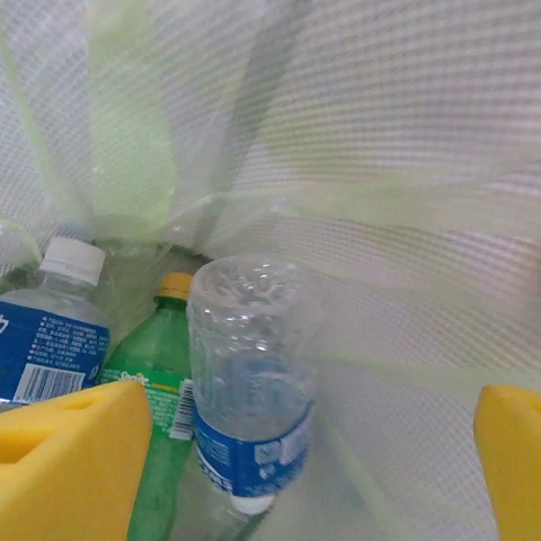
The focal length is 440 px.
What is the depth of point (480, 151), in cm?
10.3
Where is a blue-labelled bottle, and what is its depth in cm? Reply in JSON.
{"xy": [250, 307], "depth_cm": 19.4}
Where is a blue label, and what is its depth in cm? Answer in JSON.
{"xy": [246, 468], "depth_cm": 21.5}
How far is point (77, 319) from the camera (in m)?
0.23
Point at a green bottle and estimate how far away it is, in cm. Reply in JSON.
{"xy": [153, 355], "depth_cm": 24.4}
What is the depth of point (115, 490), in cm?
8.1
